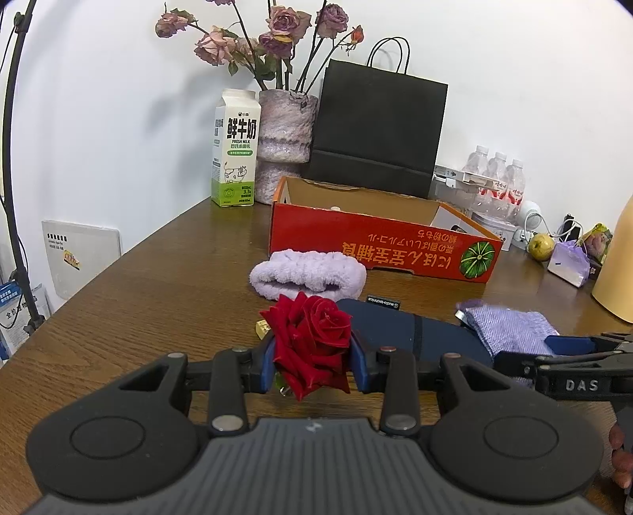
the surface at (225, 185) depth from viewpoint (m): 0.530
depth gap the surface at (160, 230) vs the surface at (156, 493) (m): 0.364
which farther the surface at (243, 255) vs the surface at (182, 165): surface at (182, 165)
